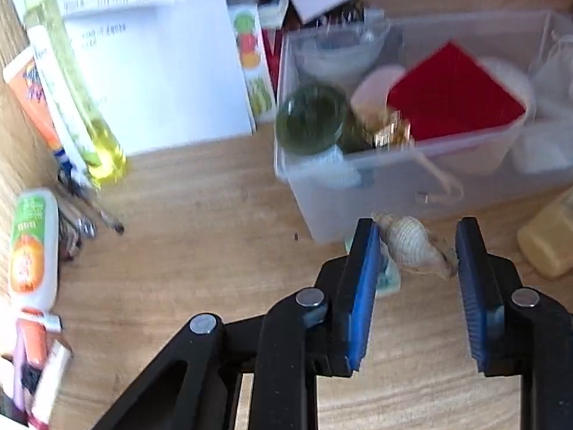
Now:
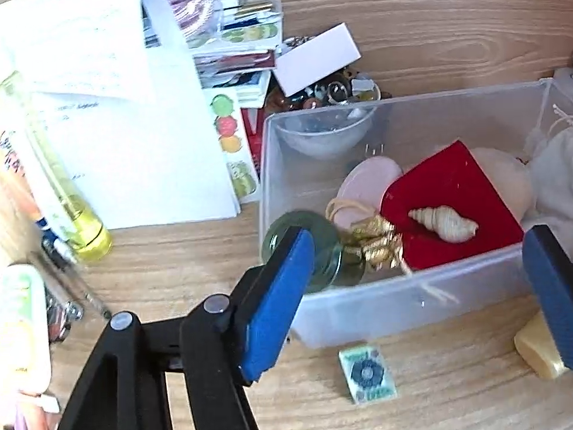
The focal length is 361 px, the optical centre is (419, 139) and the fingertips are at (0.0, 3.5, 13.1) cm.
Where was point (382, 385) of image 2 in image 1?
[385, 275]
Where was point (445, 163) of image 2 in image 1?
[447, 57]
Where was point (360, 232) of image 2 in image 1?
[370, 123]
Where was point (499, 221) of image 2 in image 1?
[498, 106]
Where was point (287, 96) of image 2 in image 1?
[304, 23]
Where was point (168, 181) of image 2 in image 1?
[188, 100]
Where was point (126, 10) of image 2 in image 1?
out of view
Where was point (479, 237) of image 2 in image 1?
[479, 116]
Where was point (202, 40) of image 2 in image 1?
out of view
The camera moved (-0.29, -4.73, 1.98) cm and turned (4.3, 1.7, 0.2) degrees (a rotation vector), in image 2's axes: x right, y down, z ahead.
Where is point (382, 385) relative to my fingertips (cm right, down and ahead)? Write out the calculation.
Same point in image 1: (385, 275)
Lens distortion: too large to triangulate
Depth by eye ~ 16.7 cm
Right of the camera ~ -2.1 cm
Down from the camera ~ 13.7 cm
Offset = (right, down, depth) - fingertips = (-2.1, 13.7, 16.7) - (0.0, 3.5, 13.1) = (-2.1, 10.2, 3.6) cm
Would closing now pinch that exact spot? no
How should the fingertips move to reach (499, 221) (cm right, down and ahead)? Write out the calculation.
Same point in image 1: (498, 106)
Lens distortion: small
Corrected for the turn = (498, 106) rotated by (-4.3, -1.7, -0.2) degrees = (486, 133)
Parallax in y = 133 - 221 = -88 px
Pixels from centre = 133 - 139 = -6 px
Depth = (focal length * move down - pixels from centre * move ahead) / parallax = (361 * (-4.73) - (-6) * 1.98) / (-88) = (-1707.53 - (-11.88)) / (-88) = -1695.65 / (-88) = 19.3 cm
Right of the camera ~ 4.4 cm
Down from the camera ~ 4.6 cm
Offset = (right, down, depth) - fingertips = (4.4, 4.6, 19.3) - (0.0, 3.5, 13.1) = (4.4, 1.1, 6.2) cm
Would closing now pinch that exact spot? no
